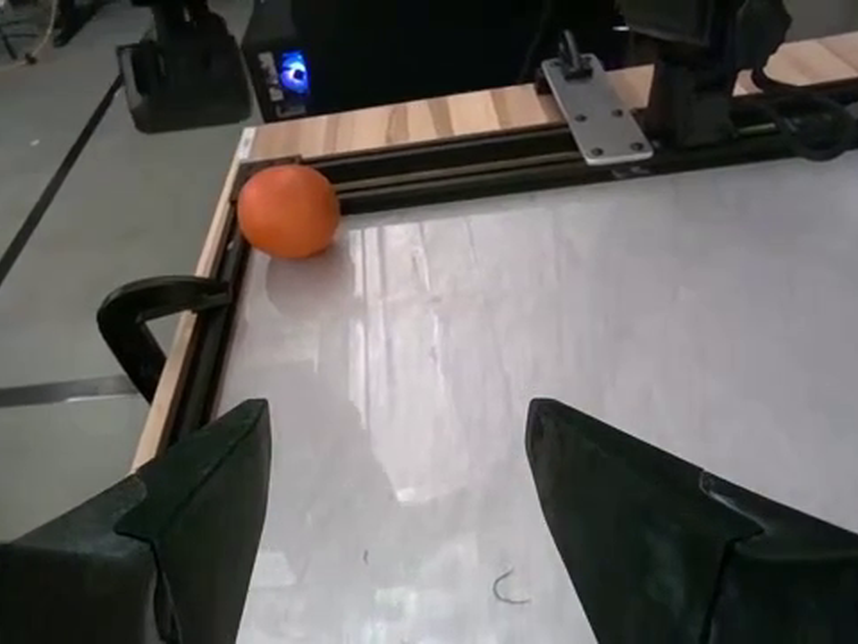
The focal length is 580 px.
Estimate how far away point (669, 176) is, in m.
0.453
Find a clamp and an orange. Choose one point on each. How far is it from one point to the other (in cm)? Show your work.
Clamp: at (127, 321), depth ≈ 42.0 cm
Orange: at (288, 211), depth ≈ 42.4 cm
Difference in the image plane ≈ 14.1 cm
Depth difference = 42.4 − 42.0 = 0.4 cm
Straight-line distance = √(difference in the image plane² + depth difference²) = √(14.1² + 0.4²) = 14.1 cm
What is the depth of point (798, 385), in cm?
31.4
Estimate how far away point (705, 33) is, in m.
0.364
